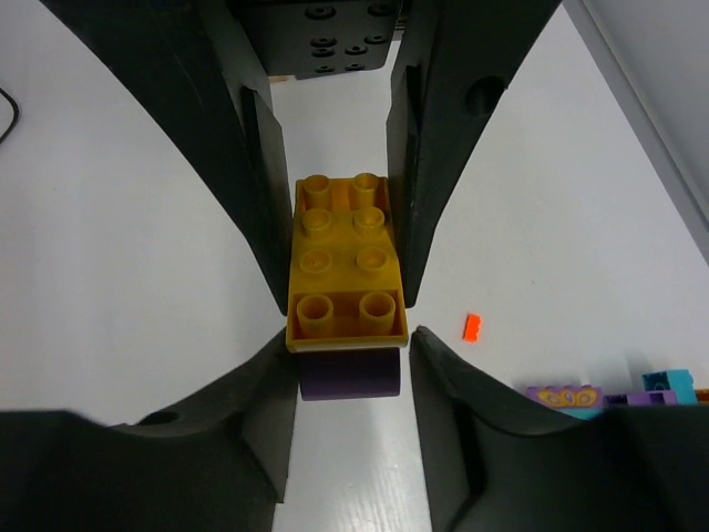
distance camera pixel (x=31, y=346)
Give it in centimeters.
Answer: 36.8 centimeters
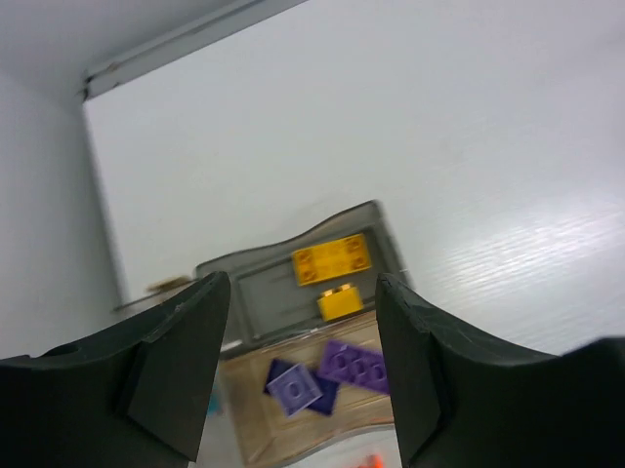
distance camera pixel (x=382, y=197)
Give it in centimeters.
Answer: 36.2 centimeters
